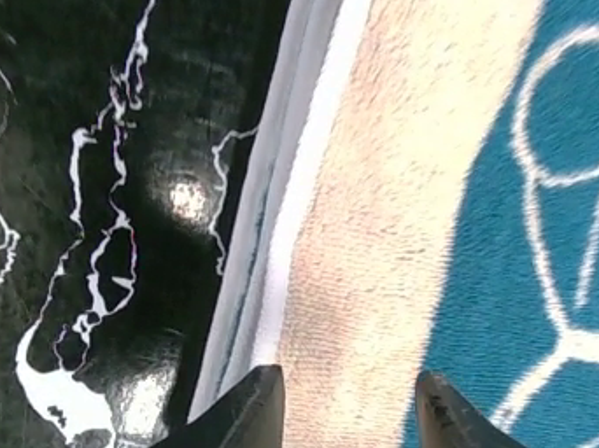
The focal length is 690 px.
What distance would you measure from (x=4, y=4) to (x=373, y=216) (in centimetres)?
9.5

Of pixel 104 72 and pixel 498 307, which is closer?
pixel 104 72

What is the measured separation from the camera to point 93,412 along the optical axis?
18.0cm

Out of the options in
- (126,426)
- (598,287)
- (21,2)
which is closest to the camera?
(21,2)

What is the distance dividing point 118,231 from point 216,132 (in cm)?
3.6

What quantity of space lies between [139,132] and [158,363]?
60 millimetres

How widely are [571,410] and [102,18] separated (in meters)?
0.18

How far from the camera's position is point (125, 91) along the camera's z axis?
0.17 m

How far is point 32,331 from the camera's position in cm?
17.2

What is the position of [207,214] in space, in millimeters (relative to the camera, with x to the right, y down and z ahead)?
(-24, -2, 183)

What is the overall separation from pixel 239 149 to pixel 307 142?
0.03 meters

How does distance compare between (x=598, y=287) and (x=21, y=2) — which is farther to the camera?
(x=598, y=287)

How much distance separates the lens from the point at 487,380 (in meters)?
0.19

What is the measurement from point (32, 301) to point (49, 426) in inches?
1.31

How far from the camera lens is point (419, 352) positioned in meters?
0.18

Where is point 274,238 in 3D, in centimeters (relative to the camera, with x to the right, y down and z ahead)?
(-0.6, 0.4, 16.1)

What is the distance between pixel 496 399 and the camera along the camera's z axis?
0.643 ft

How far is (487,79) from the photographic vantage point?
17.3 centimetres

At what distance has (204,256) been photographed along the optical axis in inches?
7.27

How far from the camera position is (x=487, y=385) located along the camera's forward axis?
0.636 ft

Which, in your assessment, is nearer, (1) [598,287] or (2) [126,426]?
(2) [126,426]

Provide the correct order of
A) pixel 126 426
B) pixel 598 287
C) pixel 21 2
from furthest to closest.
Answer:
pixel 598 287
pixel 126 426
pixel 21 2

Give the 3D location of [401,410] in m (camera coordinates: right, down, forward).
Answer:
(0.028, 0.051, 0.181)
